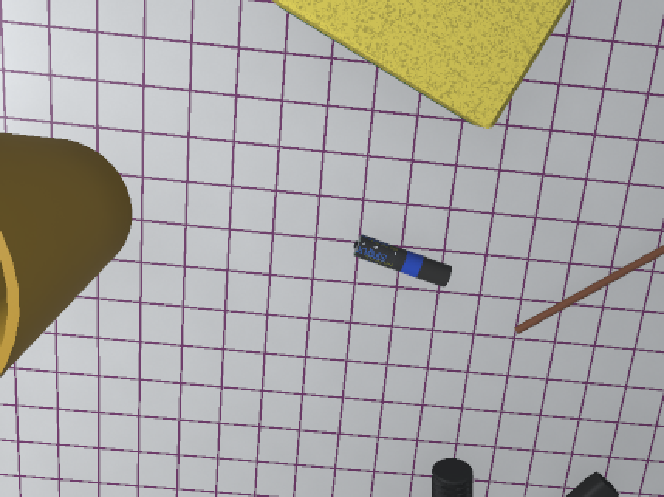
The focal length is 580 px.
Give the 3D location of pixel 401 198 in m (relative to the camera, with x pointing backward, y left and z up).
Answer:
(-0.260, -0.031, 0.022)

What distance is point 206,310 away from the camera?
0.278 meters

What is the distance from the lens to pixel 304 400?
287 mm

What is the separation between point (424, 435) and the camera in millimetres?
288

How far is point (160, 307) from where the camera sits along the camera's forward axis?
27.9 centimetres

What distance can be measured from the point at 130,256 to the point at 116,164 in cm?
4.2

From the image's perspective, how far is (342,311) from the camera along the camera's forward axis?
27.5 centimetres

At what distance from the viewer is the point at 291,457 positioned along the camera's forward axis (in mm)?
295

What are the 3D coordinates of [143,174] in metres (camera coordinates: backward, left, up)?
(-0.263, 0.083, 0.033)

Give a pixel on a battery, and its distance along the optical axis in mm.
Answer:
(403, 260), 256 mm

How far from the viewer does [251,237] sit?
0.268 m

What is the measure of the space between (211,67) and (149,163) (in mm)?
50

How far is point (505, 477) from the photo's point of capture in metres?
0.292

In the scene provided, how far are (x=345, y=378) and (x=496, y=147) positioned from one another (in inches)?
5.10
